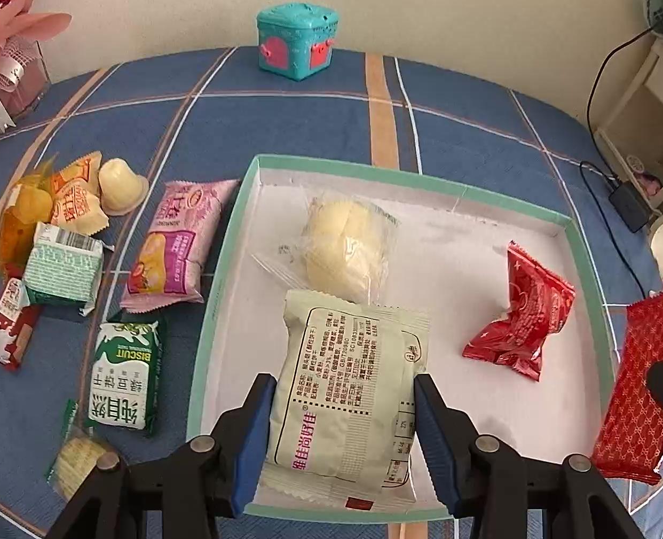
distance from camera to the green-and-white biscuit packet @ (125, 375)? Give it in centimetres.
15.3cm
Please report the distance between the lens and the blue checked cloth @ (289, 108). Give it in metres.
0.313m
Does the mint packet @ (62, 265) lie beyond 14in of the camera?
nope
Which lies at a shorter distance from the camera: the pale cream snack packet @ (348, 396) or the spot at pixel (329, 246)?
the pale cream snack packet @ (348, 396)
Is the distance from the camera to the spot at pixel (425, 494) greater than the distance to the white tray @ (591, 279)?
nope
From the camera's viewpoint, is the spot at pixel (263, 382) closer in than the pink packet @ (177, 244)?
yep
